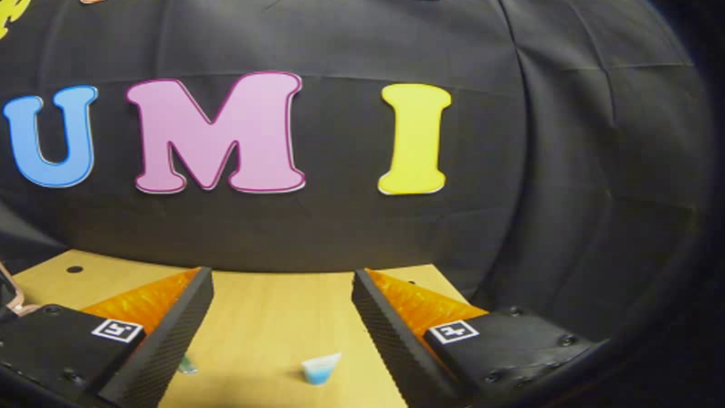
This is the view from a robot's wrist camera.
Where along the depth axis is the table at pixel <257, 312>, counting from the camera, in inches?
From the viewpoint of this photo, the table at pixel <257, 312> is 20.9in away.
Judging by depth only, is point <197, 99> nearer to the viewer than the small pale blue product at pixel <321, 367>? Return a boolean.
False
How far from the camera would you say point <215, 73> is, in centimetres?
Point <215, 73> sits 43.6cm from the camera.
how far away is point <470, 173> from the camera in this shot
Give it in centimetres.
The z-distance from the camera to point <470, 173> is 68.7cm.
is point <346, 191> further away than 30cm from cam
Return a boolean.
True
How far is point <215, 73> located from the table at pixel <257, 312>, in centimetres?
Going straight from point <215, 73> to the table at pixel <257, 312> covers 58.9cm.
